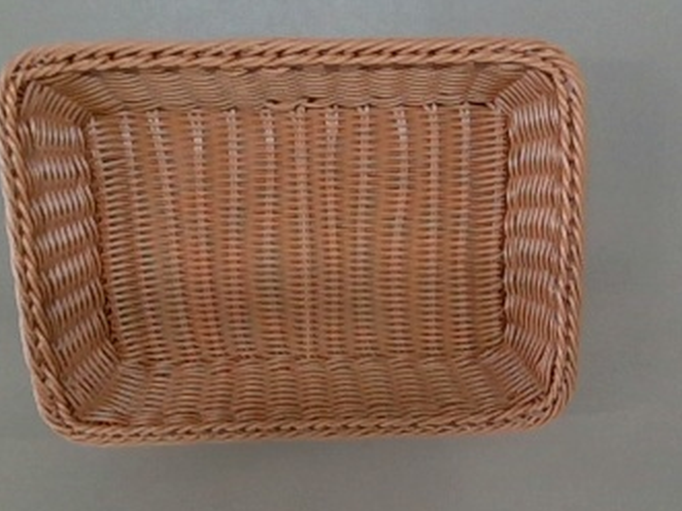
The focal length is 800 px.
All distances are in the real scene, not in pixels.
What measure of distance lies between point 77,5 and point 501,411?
37.0cm

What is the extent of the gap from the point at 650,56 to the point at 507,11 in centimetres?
9.9

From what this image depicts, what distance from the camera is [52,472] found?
56.6 cm

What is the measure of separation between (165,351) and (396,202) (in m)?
0.19

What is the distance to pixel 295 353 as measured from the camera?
55.3 centimetres

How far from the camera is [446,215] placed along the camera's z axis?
539 mm

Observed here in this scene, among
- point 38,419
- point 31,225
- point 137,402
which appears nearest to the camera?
point 31,225

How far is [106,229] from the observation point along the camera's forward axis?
53.3 centimetres

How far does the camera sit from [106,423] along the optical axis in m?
0.50

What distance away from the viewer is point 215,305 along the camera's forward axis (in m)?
0.55

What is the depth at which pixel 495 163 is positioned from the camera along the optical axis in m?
0.53

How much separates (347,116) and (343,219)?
2.65 inches

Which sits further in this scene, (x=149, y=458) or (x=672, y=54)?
(x=149, y=458)

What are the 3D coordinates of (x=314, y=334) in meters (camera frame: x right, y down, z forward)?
(-0.018, 0.055, 0.551)

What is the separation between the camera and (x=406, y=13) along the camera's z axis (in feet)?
1.69

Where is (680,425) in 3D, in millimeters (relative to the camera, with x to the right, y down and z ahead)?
(250, 125, 571)

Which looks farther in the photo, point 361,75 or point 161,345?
point 161,345

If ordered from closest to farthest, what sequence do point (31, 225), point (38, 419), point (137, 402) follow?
1. point (31, 225)
2. point (137, 402)
3. point (38, 419)

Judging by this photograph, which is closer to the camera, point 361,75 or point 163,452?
point 361,75

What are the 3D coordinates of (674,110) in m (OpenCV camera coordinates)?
(0.223, -0.097, 0.531)

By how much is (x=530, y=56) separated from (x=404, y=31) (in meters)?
0.09

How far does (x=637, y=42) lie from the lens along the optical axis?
52.2 centimetres

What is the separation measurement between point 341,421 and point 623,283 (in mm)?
221
